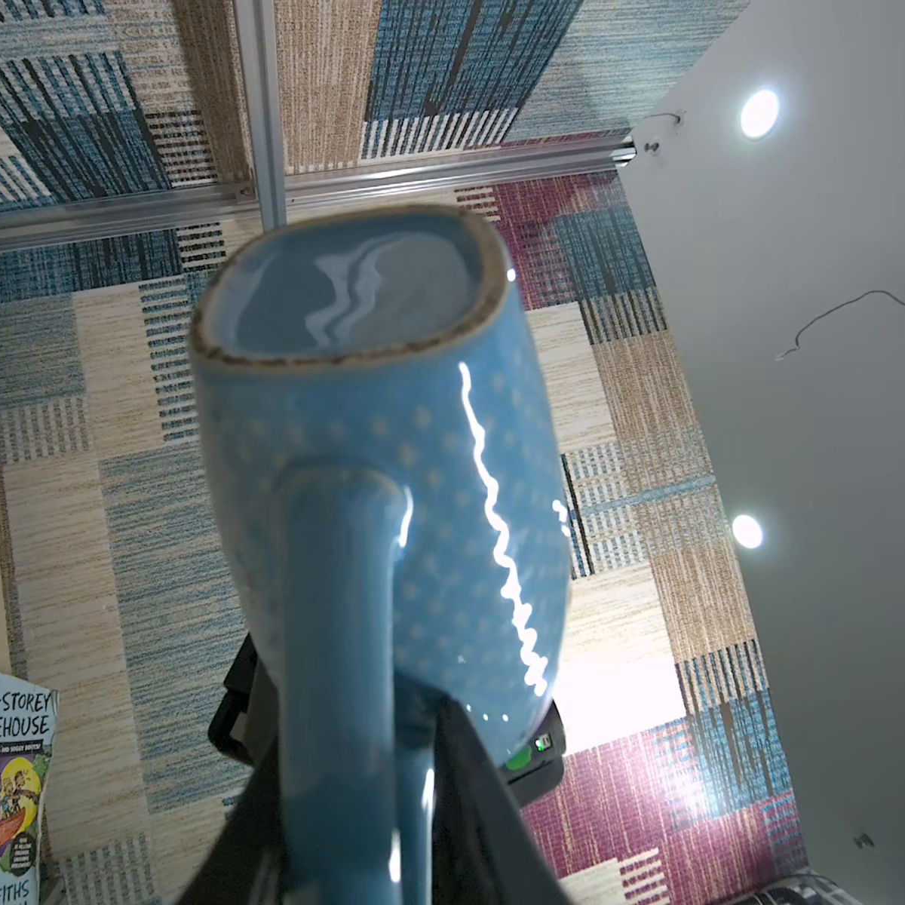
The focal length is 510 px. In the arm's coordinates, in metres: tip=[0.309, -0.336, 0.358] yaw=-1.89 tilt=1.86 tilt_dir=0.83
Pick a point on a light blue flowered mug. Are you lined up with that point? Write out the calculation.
Light blue flowered mug: at (381, 454)
Going straight down, the gripper lands: left of the picture
Gap right in the picture ~ -0.017 m (measured parallel to the ground, though from here the point appears right of the landing spot)
Gap up in the picture ~ -0.054 m
Picture right, in the arm's axes = (cos(yaw), sin(yaw)) = (cos(-1.89), sin(-1.89)) = (-0.314, -0.949)
Picture up, in the arm's axes = (-sin(yaw), cos(yaw)) = (0.949, -0.314)
Move = gap right * picture right + gap up * picture up = -0.017 * (-0.314, -0.949) + (-0.054) * (0.949, -0.314) = (-0.046, 0.033) m
New position = tip + move = (0.309, -0.336) + (-0.046, 0.033) = (0.263, -0.303) m
Distance to move = sqrt((-0.046)**2 + 0.033**2) = 0.057 m
Lined up (within 0.02 m)? 0.057 >= 0.02, so no
